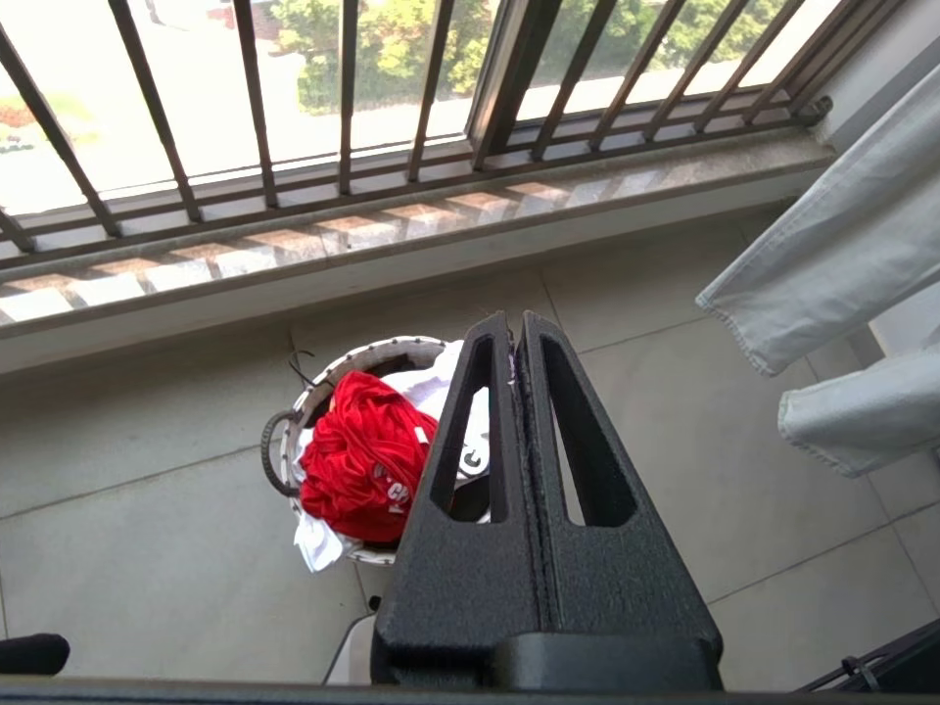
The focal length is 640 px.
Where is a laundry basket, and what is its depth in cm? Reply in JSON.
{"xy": [410, 349], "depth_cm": 110.1}
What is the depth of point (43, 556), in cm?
119.3
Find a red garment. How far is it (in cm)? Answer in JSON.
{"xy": [362, 458], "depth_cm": 91.9}
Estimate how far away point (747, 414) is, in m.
1.572
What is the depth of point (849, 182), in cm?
81.4
